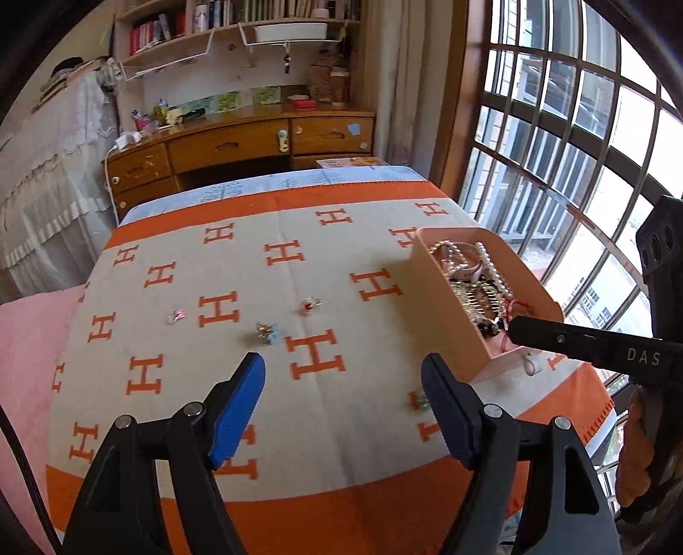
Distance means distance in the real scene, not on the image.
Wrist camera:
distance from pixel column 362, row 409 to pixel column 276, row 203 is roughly 13.6 in
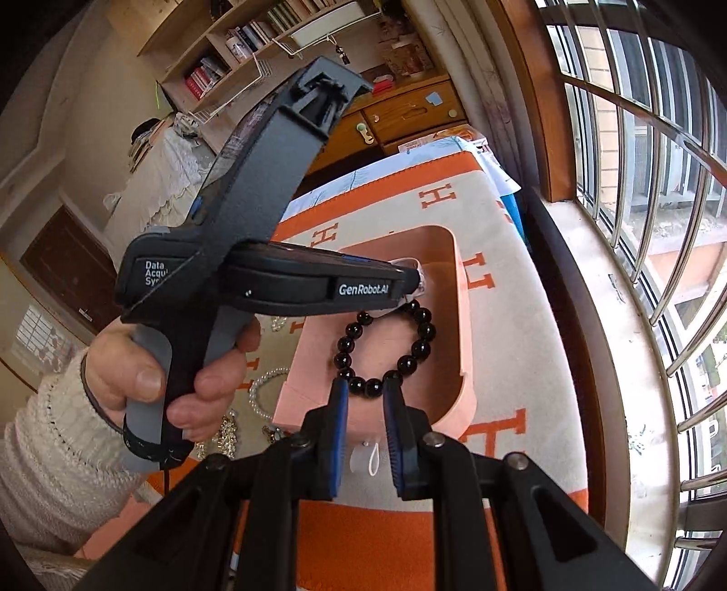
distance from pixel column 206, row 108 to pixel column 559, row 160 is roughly 64.1 in
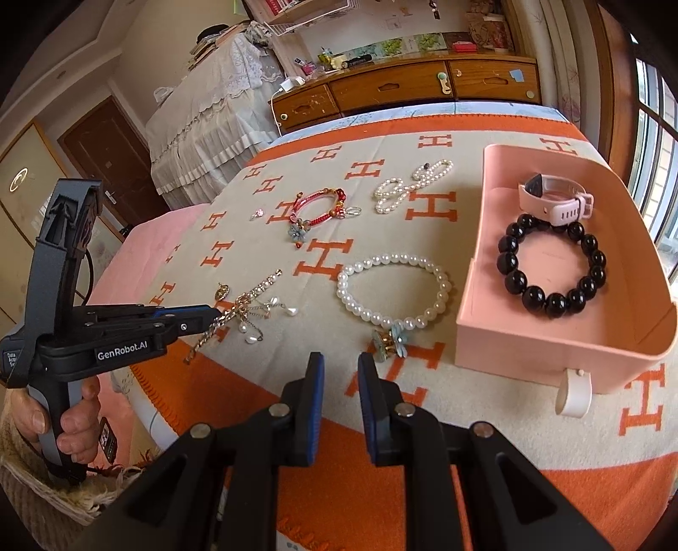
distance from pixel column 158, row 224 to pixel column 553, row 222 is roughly 57.8 in
